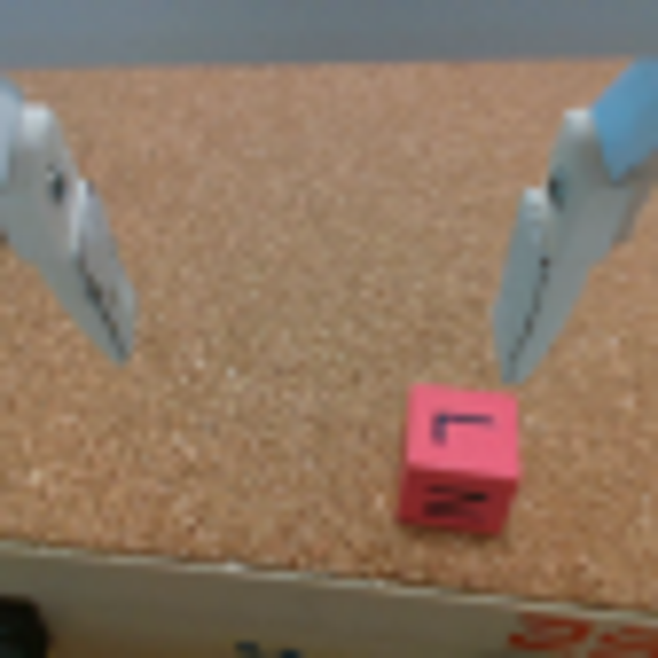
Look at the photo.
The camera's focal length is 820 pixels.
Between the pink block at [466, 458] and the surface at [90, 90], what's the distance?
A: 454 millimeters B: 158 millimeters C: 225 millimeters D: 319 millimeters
D
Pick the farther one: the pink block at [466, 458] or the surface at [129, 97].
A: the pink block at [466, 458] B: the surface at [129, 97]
B
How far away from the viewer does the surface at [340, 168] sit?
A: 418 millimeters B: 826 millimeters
A
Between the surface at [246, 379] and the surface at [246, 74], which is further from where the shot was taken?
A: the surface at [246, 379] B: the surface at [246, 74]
B
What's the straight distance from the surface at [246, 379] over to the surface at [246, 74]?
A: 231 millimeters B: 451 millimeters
A
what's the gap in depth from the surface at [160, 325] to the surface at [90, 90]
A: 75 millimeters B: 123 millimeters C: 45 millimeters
B
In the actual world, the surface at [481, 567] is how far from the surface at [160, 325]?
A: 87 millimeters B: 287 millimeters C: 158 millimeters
C
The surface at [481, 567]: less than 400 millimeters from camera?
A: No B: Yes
B
